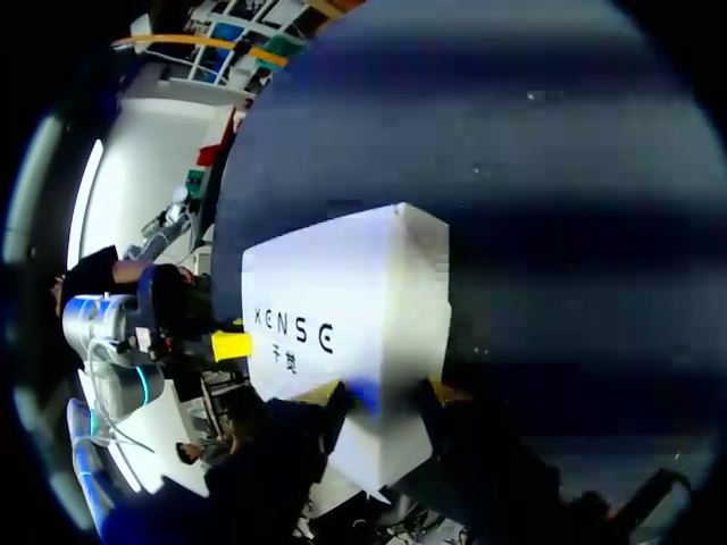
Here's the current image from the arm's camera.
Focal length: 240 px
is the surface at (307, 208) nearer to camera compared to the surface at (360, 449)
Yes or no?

no

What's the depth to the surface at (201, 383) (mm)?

1293 mm

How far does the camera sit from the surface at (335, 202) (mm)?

183 mm

